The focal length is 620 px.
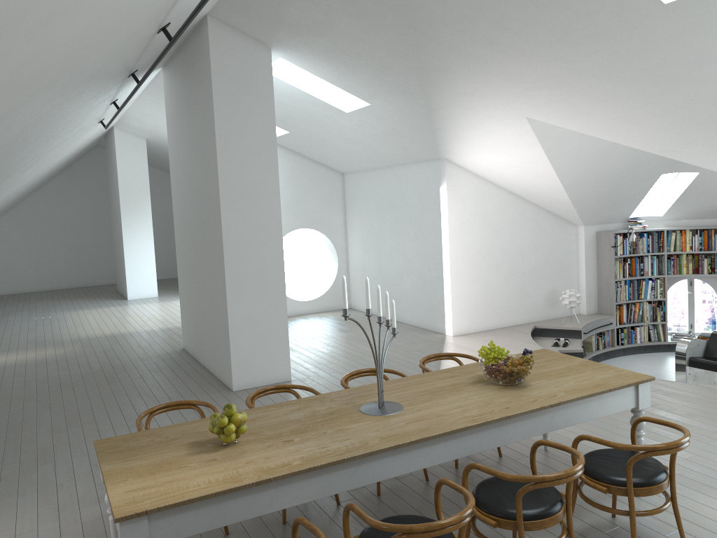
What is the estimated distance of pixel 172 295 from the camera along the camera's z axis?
15.4 m

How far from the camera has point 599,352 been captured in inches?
390

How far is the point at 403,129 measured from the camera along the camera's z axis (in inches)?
327

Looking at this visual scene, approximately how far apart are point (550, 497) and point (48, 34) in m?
3.34

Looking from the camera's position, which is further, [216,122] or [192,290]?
[192,290]

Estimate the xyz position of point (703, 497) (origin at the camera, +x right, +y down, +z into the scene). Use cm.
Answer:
(227, 162, 408)

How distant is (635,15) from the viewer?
4.37m

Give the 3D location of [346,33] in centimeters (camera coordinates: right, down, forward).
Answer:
(-12, -212, 608)

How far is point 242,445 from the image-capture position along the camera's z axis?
3278mm

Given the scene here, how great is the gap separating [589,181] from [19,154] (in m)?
7.11

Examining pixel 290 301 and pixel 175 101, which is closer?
pixel 175 101

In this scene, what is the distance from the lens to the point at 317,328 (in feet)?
33.7

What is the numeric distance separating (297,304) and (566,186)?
5.39 m

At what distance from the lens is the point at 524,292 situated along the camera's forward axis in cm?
978

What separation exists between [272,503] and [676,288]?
25322mm

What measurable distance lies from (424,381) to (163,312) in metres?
9.60

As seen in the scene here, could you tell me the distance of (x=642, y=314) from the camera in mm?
10342

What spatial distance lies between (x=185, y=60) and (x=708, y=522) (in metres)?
7.09

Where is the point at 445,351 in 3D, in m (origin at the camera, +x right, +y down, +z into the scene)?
(1.17, 1.35, 8.32)

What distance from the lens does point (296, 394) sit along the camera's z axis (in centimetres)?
457

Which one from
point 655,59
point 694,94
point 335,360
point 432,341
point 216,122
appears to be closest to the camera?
point 655,59

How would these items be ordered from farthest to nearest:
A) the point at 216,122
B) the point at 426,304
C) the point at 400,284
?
the point at 400,284
the point at 426,304
the point at 216,122

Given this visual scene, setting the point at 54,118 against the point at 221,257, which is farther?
the point at 221,257
